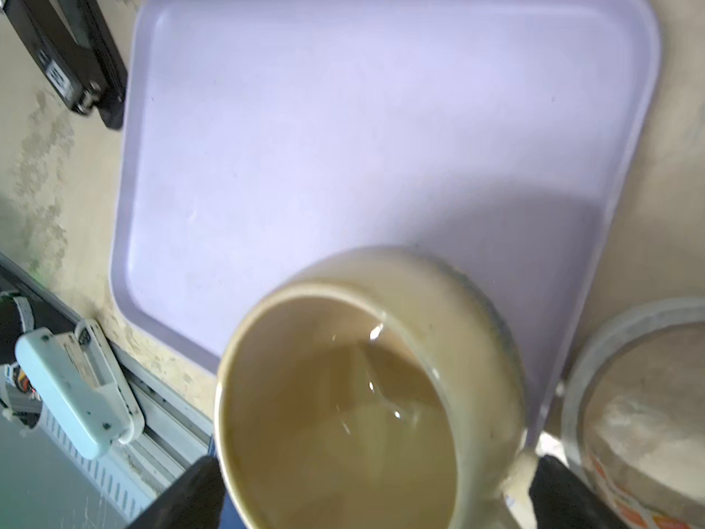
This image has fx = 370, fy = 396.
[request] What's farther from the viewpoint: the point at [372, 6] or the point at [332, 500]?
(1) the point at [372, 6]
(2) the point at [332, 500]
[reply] (1) the point at [372, 6]
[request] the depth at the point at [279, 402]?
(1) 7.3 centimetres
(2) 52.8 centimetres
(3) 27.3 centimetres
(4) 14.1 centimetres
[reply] (4) 14.1 centimetres
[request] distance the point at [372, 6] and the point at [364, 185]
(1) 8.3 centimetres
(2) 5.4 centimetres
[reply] (1) 8.3 centimetres
